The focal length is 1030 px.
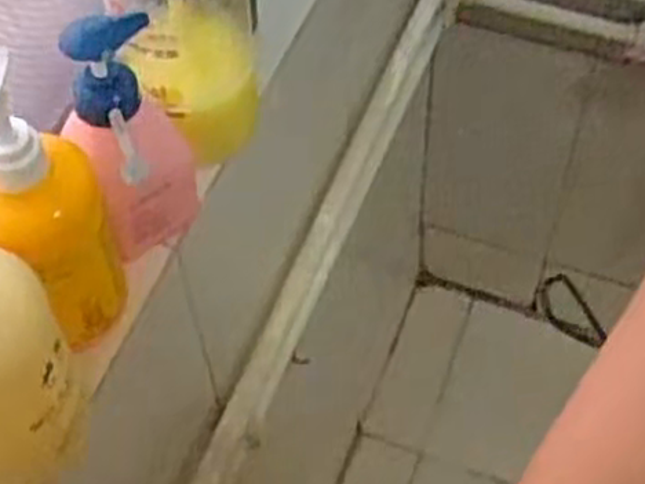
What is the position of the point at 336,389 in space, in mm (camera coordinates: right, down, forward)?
(23, 234, 1658)

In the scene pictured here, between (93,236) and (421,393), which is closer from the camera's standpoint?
(93,236)

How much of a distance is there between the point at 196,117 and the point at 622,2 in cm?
66.1

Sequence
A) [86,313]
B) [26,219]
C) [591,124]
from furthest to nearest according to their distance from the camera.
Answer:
1. [591,124]
2. [86,313]
3. [26,219]

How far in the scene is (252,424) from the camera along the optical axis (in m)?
0.834

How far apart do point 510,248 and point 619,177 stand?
0.362 metres

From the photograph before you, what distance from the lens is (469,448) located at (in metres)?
1.675

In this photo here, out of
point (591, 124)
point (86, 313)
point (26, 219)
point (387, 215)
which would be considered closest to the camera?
point (26, 219)

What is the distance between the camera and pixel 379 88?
3.307ft

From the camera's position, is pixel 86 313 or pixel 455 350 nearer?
pixel 86 313

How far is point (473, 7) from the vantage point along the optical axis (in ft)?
3.919

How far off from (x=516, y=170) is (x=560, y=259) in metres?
0.189

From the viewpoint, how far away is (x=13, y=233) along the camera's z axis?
52.0cm

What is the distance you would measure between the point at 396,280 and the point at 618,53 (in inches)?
24.17

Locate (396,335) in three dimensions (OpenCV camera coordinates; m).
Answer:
(0.122, 0.153, 1.706)

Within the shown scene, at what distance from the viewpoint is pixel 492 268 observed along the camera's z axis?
5.714 ft

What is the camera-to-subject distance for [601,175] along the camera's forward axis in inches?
55.05

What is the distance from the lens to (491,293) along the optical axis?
1.776m

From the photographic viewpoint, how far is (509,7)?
1210 millimetres

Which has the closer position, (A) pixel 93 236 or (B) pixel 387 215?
(A) pixel 93 236

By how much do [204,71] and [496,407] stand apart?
3.915ft

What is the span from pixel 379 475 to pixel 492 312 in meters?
0.338

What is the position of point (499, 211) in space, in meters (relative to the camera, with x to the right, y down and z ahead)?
(0.291, -0.050, 1.684)
